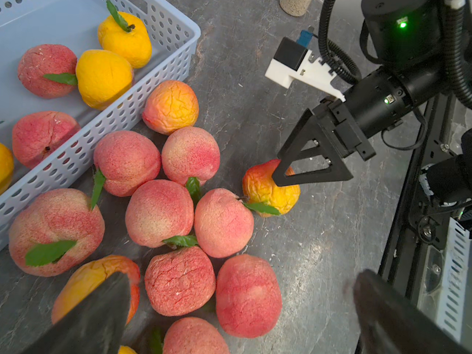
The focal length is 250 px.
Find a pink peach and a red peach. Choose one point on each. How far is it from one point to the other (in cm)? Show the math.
Pink peach: pixel (159, 218), depth ≈ 23.6 cm
Red peach: pixel (127, 155), depth ≈ 25.7 cm
Offset across the image ≈ 6.8 cm
Depth offset = 25.7 − 23.6 = 2.1 cm
Straight-line distance = √(offset across the image² + depth offset²) = √(6.8² + 2.1²) = 7.1 cm
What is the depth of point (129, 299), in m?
0.097
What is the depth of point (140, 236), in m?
0.236
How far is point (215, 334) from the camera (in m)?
0.229
